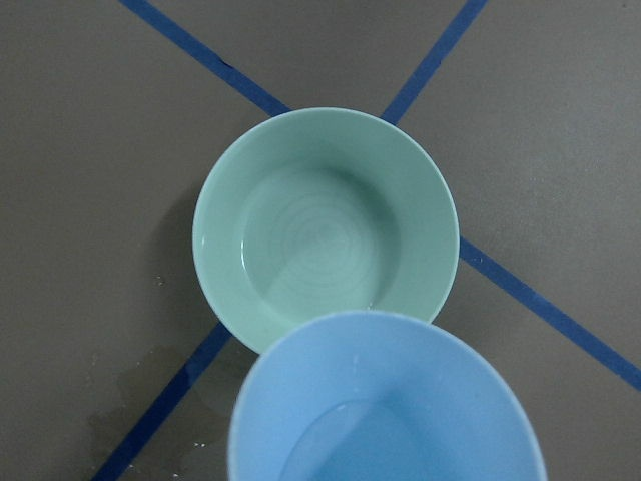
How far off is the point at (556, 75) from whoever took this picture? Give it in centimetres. 27.3cm
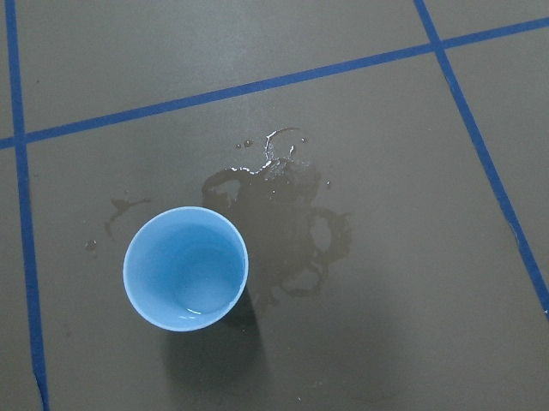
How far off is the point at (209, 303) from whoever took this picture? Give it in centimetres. 31.3cm
